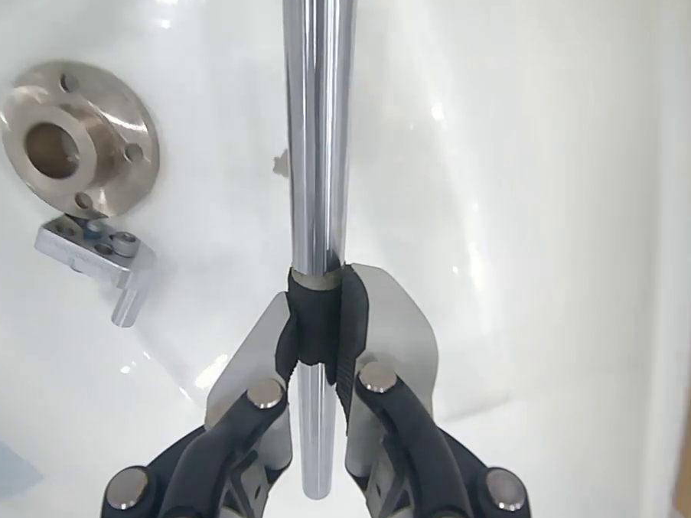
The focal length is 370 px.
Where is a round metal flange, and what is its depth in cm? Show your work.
Location: (80, 138)
Edge pixels: (18, 77), (140, 199)
Span in pixels = sqrt((140 - 18)^2 + (199 - 77)^2) = 173 px
Physical span ≈ 6.3 cm
Depth = focal length * physical span / span in pixels = 370 * 6.3 / 173 = 13.5 cm
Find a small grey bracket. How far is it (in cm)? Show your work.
Location: (63, 239)
Edge pixels: (59, 216), (145, 298)
Span in pixels = sqrt((145 - 59)^2 + (298 - 216)^2) = 119 px
Physical span ≈ 5.1 cm
Depth = focal length * physical span / span in pixels = 370 * 5.1 / 119 = 15.9 cm
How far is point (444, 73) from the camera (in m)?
0.141
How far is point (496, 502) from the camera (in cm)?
6.6
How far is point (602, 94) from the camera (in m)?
0.148
